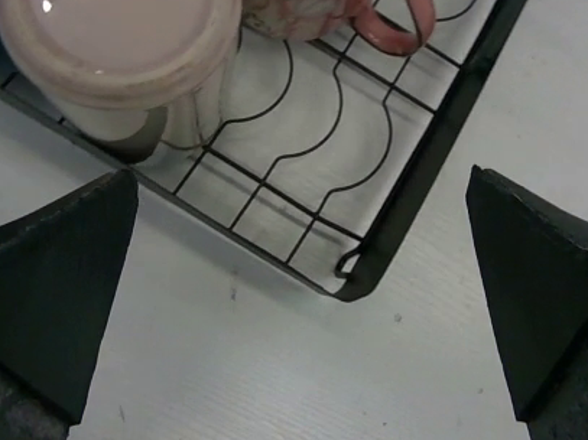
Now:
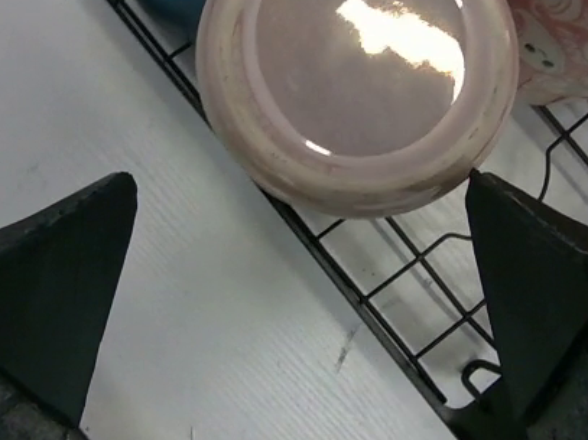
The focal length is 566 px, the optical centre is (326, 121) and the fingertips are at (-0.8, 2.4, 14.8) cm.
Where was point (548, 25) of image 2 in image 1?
out of view
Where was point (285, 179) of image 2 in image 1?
[87, 91]
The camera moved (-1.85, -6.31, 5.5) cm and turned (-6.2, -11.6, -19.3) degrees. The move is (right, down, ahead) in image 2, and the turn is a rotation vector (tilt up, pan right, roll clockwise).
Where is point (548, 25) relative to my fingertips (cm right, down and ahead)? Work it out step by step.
Match in image 1: out of view, so can't triangulate
Depth ≈ 18.0 cm
Right of the camera = (x − centre x) × depth / focal length = (548 − 326) × 18.0 / 566 = 7.1 cm
Down from the camera = (y − centre y) × depth / focal length = (25 − 121) × 18.0 / 566 = -3.1 cm
From the fingertips = (right, down, depth) − fingertips = (7.1, -3.1, 18.0) − (-0.8, 2.4, 14.8) = (7.9, -5.5, 3.2) cm
If I closed now, would that point be between the fingertips? no
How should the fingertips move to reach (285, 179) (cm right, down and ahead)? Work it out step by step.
Match in image 1: (87, 91)
Lens distortion: small
Without the rotation = (87, 91) rotated by (6.2, 11.6, 19.3) degrees = (240, -23)
Parallax in y = -23 − 179 = -202 px
Pixels from centre = -23 − 121 = -144 px
Depth = (focal length × move down − pixels from centre × move ahead) / parallax = (566 × (-6.31) − (-144) × 5.5) / (-202) = (-3571.46 − (-792)) / (-202) = -2779.46 / (-202) = 13.8 cm
Right of the camera = (x − centre x) × depth / focal length = (285 − 326) × 13.8 / 566 = -1.0 cm
Down from the camera = (y − centre y) × depth / focal length = (179 − 121) × 13.8 / 566 = 1.4 cm
From the fingertips = (right, down, depth) − fingertips = (-1.0, 1.4, 13.8) − (-0.8, 2.4, 14.8) = (-0.2, -1.0, -1.0) cm
If I closed now, would that point be between the fingertips? maybe
